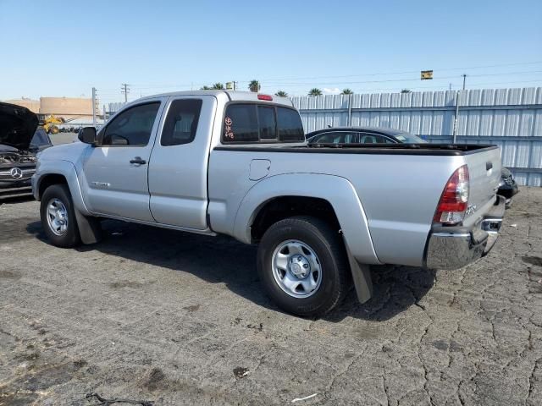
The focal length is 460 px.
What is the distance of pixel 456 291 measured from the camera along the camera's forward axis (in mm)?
4801

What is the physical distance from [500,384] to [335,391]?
1.11 metres

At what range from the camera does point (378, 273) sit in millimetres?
5324

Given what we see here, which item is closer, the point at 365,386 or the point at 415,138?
the point at 365,386

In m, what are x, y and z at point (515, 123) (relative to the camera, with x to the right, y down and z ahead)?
(7.36, -2.39, 13.93)

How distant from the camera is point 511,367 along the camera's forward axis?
3279 millimetres

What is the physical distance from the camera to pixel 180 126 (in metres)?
4.89

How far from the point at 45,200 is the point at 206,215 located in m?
3.00

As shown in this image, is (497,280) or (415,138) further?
(415,138)

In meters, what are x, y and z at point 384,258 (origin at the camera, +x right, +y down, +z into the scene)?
(0.89, 0.44, 3.64)

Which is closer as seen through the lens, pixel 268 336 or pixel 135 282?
pixel 268 336

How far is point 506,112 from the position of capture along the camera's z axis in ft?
45.9

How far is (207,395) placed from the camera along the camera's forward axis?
2.95 m

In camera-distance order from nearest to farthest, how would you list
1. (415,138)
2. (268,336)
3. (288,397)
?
(288,397) < (268,336) < (415,138)

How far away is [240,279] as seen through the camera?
516cm

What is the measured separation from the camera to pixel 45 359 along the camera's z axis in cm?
337

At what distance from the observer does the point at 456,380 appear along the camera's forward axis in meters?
3.12

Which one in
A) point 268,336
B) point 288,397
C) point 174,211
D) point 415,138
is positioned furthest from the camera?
point 415,138

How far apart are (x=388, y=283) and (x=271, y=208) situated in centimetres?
168

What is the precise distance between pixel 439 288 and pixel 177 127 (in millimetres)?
3260

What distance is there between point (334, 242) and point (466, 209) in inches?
41.8

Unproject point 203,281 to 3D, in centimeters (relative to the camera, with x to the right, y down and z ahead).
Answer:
(-74, 86, 510)

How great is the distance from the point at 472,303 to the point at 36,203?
8.95 meters
